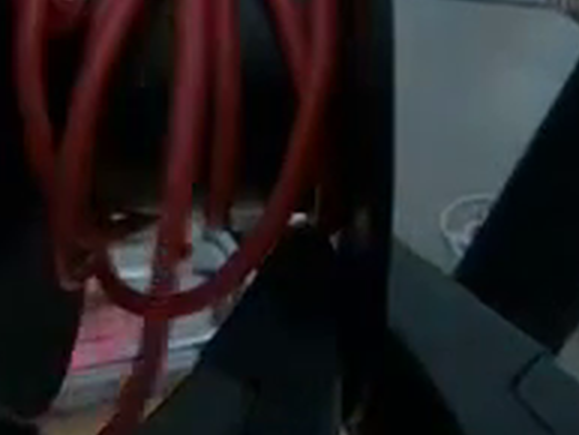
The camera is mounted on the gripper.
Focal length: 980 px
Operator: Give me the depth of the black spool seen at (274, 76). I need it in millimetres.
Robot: 108mm
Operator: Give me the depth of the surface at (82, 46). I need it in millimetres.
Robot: 108mm
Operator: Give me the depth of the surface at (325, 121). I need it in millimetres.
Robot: 105mm
